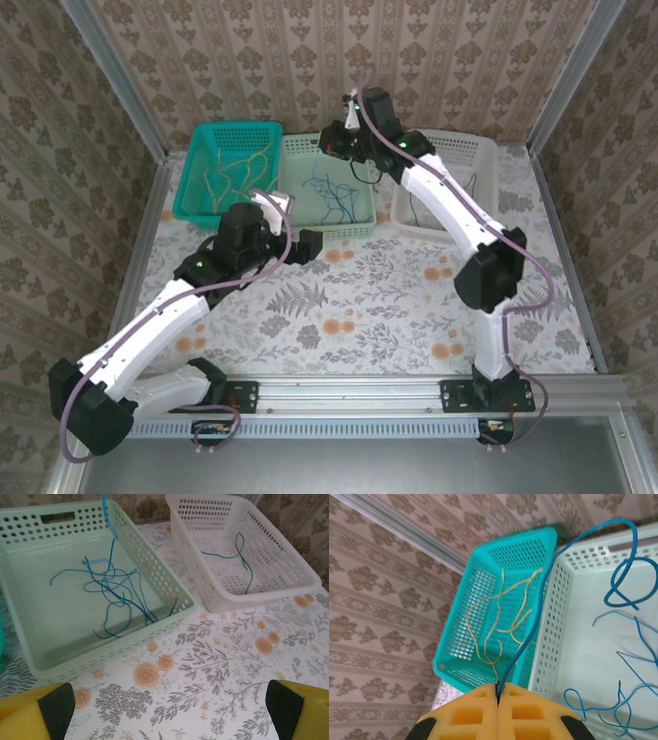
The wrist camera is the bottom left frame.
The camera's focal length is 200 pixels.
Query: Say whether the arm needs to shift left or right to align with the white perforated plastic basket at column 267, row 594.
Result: right
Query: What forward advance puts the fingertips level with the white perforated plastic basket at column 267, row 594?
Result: 26.8 cm
